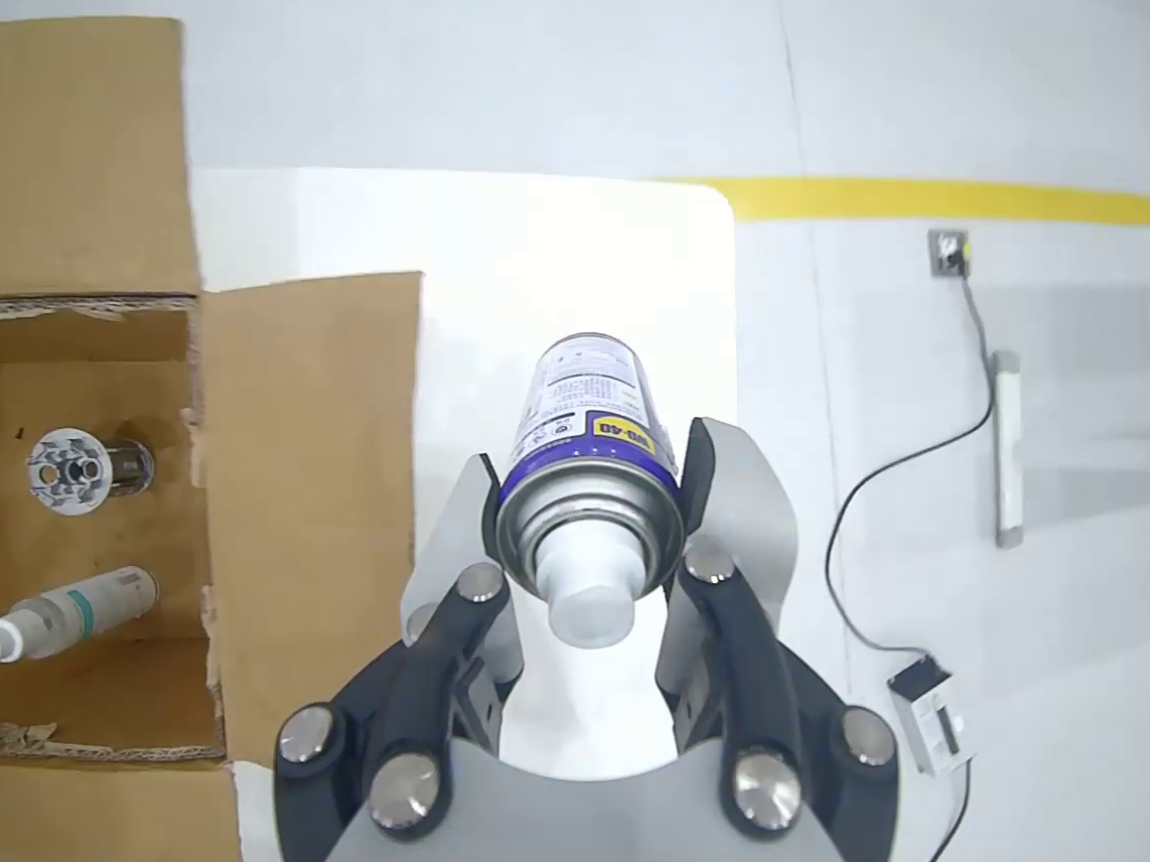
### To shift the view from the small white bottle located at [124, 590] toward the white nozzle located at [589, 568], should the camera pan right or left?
right

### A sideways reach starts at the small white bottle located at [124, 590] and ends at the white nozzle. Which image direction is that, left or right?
right

